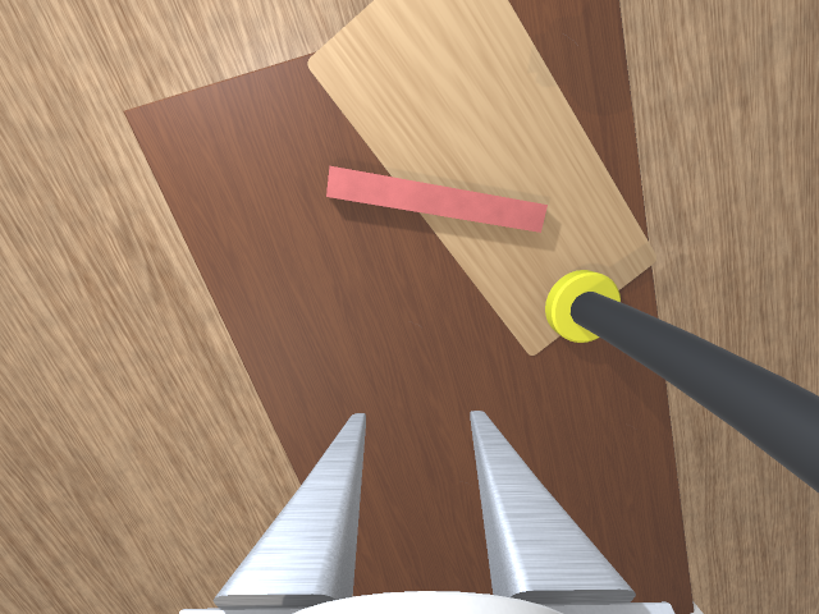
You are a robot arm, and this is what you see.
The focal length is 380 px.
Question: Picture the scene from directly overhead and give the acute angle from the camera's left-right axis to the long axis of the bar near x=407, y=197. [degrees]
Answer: About 9 deg.

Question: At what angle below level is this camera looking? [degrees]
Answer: About 74 deg.

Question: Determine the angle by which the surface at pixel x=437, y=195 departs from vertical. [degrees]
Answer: About 90 deg.

